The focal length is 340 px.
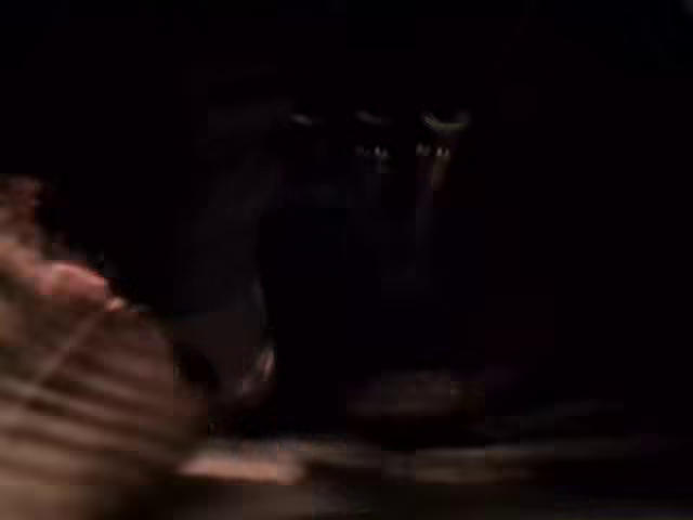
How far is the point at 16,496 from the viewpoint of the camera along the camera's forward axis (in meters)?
0.06

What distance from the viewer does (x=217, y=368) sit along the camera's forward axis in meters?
0.12

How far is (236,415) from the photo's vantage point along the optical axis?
0.14 m
